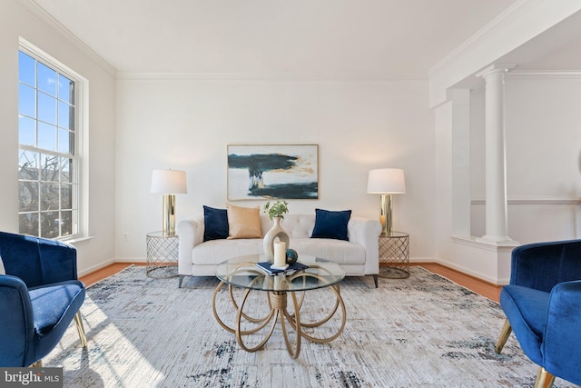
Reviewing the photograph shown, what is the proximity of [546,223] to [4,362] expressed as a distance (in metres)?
5.57

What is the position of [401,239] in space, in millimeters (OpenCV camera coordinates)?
(1561, 637, 4086)

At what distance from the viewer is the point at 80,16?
111 inches

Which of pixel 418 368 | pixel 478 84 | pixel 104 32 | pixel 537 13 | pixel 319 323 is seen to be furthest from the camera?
pixel 478 84

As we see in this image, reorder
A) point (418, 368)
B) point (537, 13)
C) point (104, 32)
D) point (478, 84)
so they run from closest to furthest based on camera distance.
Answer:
point (418, 368), point (537, 13), point (104, 32), point (478, 84)

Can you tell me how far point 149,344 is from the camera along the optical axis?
6.06 ft

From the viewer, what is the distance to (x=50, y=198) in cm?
310

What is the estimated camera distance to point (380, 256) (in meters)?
4.11

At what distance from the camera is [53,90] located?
316cm

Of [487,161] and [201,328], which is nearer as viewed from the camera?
[201,328]

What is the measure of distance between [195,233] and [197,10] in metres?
2.15

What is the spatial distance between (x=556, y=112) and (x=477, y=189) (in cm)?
155

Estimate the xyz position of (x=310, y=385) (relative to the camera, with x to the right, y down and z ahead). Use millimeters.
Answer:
(98, 958, 1455)

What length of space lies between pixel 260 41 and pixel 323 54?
0.79m

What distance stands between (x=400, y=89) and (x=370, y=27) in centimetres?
145

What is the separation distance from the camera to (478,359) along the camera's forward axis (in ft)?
5.57

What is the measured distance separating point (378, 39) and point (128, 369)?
11.9 ft

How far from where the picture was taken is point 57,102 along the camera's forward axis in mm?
3223

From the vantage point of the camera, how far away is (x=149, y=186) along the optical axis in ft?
13.5

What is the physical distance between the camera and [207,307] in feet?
8.10

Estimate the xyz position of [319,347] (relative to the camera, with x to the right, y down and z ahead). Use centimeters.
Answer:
(18, 95, 181)

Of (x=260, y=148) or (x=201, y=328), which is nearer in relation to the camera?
(x=201, y=328)

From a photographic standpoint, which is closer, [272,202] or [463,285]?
[463,285]
